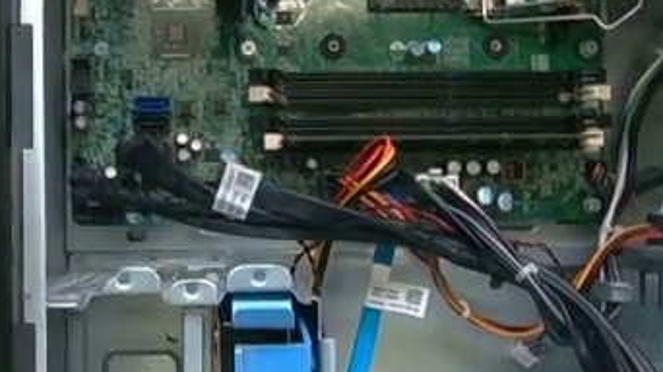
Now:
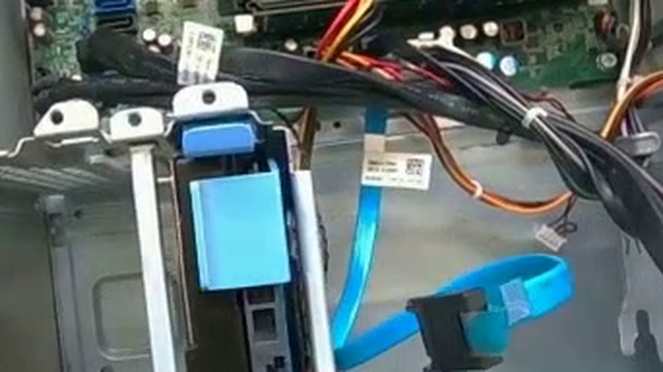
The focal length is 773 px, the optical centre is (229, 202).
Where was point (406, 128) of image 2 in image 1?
[409, 256]
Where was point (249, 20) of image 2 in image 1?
[277, 139]
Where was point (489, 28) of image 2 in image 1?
[492, 166]
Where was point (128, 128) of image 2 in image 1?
[185, 296]
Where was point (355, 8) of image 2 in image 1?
[379, 158]
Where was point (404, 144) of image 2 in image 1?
[406, 269]
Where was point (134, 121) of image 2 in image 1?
[191, 290]
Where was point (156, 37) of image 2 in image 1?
[188, 141]
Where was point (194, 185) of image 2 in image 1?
[238, 350]
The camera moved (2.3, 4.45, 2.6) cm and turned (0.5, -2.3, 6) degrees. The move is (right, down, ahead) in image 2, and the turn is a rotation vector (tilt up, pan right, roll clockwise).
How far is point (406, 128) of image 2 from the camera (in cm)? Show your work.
Same point in image 1: (409, 256)
Lens distortion: small
Corrected for the turn = (409, 256) rotated by (-0.5, 2.3, -6) degrees = (447, 242)
Parallax in y = 242 - 128 = 114 px
Pixels from centre = 242 - 202 = 40 px
Depth = (focal length * move down - pixels from centre * move ahead) / parallax = (773 * 4.45 - 40 * 2.6) / 114 = (3439.85 - 104) / 114 = 3335.85 / 114 = 29.3 cm
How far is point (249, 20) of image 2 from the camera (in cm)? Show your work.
Same point in image 1: (277, 139)
Lens distortion: small
Corrected for the turn = (277, 139) rotated by (-0.5, 2.3, -6) degrees = (302, 139)
Parallax in y = 139 - 20 = 119 px
Pixels from centre = 139 - 202 = -63 px
Depth = (focal length * move down - pixels from centre * move ahead) / parallax = (773 * 4.45 - (-63) * 2.6) / 119 = (3439.85 - (-163.8)) / 119 = 3603.65 / 119 = 30.3 cm
